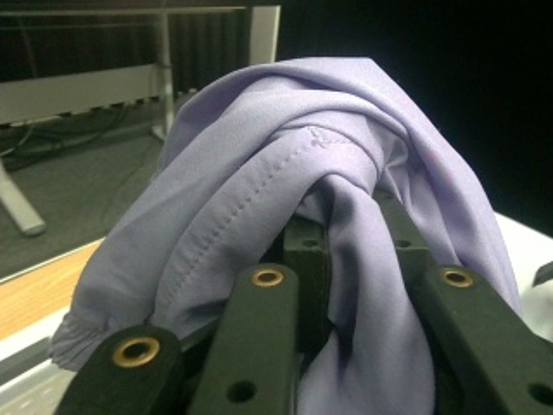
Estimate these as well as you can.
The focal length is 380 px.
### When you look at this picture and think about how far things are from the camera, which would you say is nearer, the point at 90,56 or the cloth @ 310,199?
the cloth @ 310,199

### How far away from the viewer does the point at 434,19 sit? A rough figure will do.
44 inches

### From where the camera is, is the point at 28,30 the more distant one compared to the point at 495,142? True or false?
true

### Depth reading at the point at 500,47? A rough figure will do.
39 inches

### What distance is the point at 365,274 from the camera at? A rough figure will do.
3 inches

